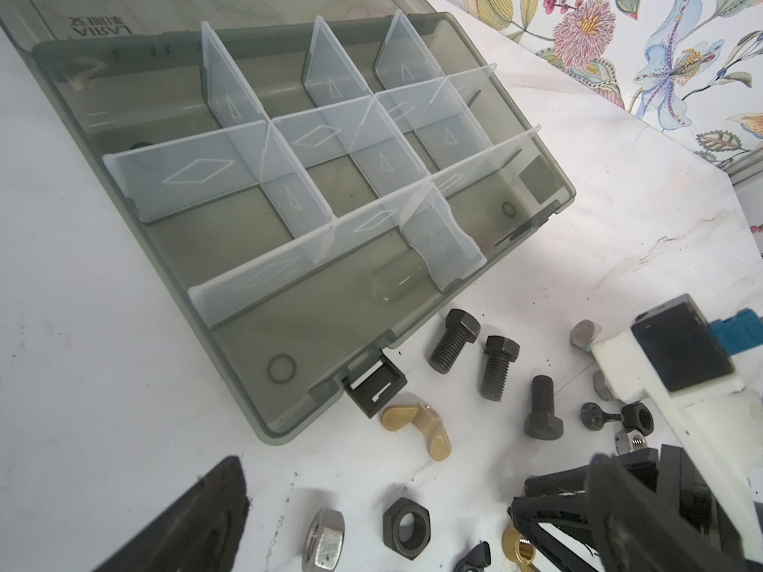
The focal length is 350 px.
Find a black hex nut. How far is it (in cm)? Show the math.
Pixel: (403, 508)
Opposite edges: (383, 514), (429, 540)
Size in pixels = sqrt((429 - 383)^2 + (540 - 514)^2) = 53 px
Actual size ≈ 2.8 cm
Depth = focal length * actual size / size in pixels = 350 * 2.8 / 53 = 18.5 cm
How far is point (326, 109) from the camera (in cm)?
20.2
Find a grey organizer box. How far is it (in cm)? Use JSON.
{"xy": [327, 171], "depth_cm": 25.5}
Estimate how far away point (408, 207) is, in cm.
23.1
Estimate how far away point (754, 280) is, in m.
0.547
